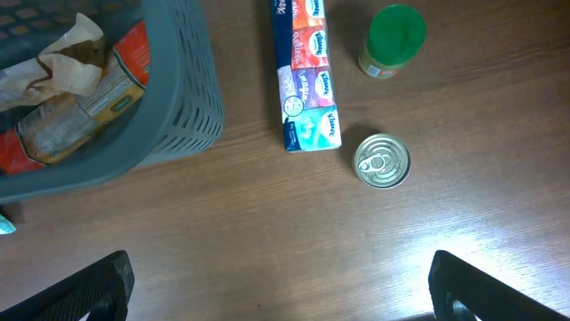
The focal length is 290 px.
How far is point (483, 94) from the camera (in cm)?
41.5
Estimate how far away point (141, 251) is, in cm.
45.1
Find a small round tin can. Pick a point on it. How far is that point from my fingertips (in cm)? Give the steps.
Where the fingertips would meet: at (281, 266), depth ≈ 9.5 cm
Small round tin can: at (383, 160), depth ≈ 39.4 cm
Ahead = object depth - fingertip depth = 39.4 - 9.5 = 29.9 cm
Right of the fingertips ≈ 13.8 cm
Down from the fingertips ≈ -3.4 cm
Distance = √(ahead² + right² + down²) = √(29.9² + 13.8² + (-3.4)²) = 33.1 cm
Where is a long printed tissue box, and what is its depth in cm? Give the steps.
Position in the image: (309, 112)
Opposite edges: (278, 77), (329, 71)
Size in pixels = √((329 - 278)² + (77 - 71)²) = 51 px
Real size ≈ 6.8 cm
Depth = focal length × real size / size in pixels = 290 × 6.8 / 51 = 38.7 cm
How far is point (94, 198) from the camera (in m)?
0.460
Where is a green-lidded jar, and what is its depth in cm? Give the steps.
Position in the image: (396, 34)
Opposite edges: (368, 32), (416, 51)
Size in pixels = √((416 - 368)² + (51 - 32)²) = 52 px
Real size ≈ 6.1 cm
Depth = focal length × real size / size in pixels = 290 × 6.1 / 52 = 34.0 cm
